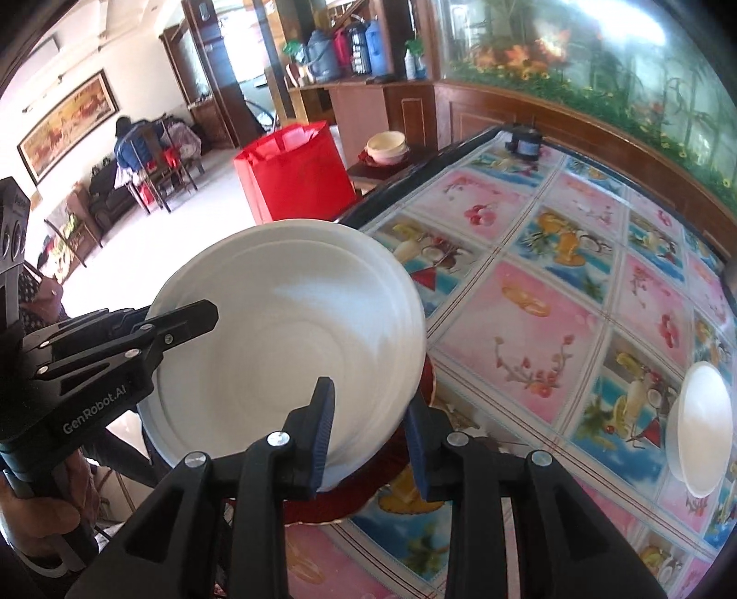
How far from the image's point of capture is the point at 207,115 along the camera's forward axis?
2.728 metres

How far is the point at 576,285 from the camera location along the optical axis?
0.241 meters

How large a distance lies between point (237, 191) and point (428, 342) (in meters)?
2.424

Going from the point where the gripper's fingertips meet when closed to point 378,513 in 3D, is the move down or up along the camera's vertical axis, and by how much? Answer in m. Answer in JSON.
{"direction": "down", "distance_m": 0.105}

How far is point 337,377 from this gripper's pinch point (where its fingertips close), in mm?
39

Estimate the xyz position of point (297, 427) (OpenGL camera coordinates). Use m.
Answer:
(-0.022, -0.037, -0.085)

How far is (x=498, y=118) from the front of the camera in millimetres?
939

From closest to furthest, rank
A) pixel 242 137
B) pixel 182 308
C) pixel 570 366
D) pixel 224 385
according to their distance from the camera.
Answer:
pixel 182 308
pixel 224 385
pixel 570 366
pixel 242 137

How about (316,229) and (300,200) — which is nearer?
(316,229)

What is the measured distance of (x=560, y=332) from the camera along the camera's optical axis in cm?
21.7

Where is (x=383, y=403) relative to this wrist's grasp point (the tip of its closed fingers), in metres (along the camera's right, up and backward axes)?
(0.006, 0.002, 0.024)

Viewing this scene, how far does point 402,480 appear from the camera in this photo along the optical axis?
17.5 cm

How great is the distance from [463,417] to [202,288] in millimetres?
203

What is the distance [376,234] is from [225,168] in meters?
3.090

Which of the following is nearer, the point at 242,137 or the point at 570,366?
the point at 570,366

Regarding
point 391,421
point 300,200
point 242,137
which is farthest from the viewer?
point 242,137

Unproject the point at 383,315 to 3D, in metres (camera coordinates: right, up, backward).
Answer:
(0.009, -0.002, -0.143)

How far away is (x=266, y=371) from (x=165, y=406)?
0.226 feet

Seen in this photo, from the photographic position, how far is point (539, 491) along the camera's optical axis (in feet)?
0.167

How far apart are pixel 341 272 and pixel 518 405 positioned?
0.167 metres

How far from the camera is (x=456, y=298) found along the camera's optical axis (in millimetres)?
257

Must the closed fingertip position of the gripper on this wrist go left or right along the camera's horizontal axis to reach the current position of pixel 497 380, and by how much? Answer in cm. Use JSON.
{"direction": "right", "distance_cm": 10.4}

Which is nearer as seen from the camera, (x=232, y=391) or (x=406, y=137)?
(x=232, y=391)

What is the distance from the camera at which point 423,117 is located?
1.153 meters

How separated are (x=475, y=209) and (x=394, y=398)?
12.09 inches

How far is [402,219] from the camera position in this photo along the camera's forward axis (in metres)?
0.337

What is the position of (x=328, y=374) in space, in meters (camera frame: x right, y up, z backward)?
(-0.022, -0.037, -0.166)
